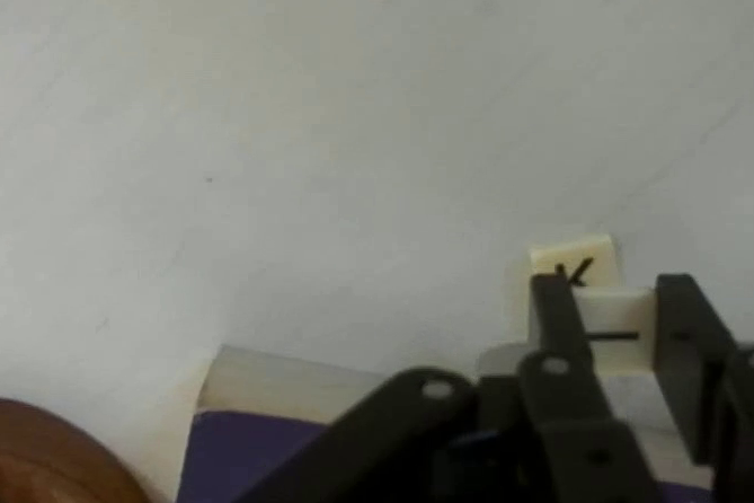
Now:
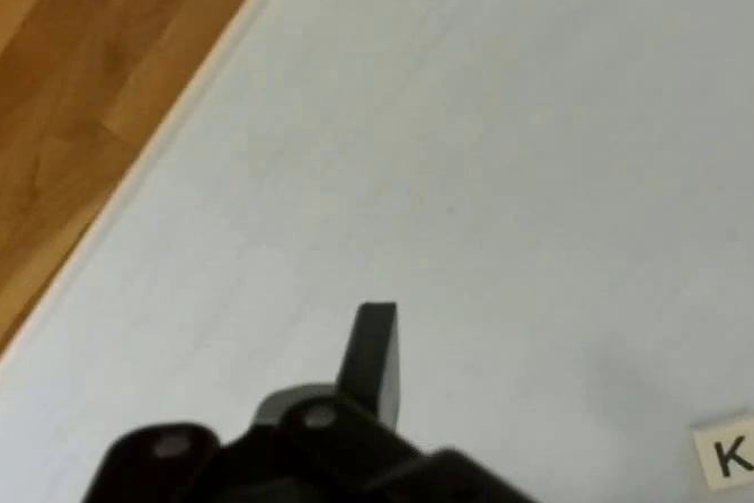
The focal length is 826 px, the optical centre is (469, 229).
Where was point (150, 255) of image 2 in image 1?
out of view
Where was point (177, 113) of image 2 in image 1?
out of view
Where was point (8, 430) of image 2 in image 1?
out of view
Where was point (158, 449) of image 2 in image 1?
on the gripper
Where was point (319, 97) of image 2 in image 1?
out of view
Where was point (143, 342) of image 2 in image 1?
out of view
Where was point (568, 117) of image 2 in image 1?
out of view
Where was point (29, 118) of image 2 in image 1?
out of view
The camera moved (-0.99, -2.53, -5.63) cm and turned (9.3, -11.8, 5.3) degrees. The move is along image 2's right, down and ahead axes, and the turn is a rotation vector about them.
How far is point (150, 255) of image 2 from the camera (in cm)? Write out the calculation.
In image 1: out of view, so can't triangulate
Estimated depth ≈ 23.2 cm
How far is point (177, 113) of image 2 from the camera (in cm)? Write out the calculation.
In image 1: out of view, so can't triangulate
Estimated depth ≈ 22.3 cm
